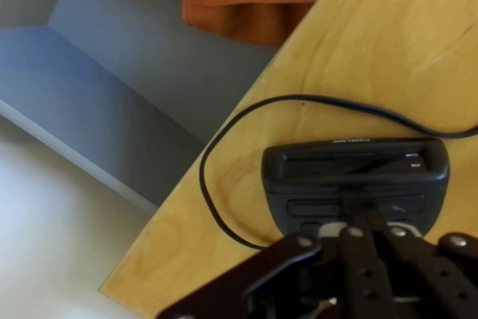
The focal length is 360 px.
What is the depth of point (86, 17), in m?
0.42
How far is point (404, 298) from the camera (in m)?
0.10
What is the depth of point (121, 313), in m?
0.34
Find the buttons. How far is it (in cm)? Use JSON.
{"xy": [313, 208], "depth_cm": 19.3}
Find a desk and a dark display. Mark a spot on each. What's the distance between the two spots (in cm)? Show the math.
Desk: pixel (402, 58), depth ≈ 19.0 cm
Dark display: pixel (353, 165), depth ≈ 19.7 cm
Offset in the image plane ≈ 6.1 cm
Depth offset = 19.7 − 19.0 = 0.7 cm
Distance = √(offset in the image plane² + depth offset²) = √(6.1² + 0.7²) = 6.1 cm
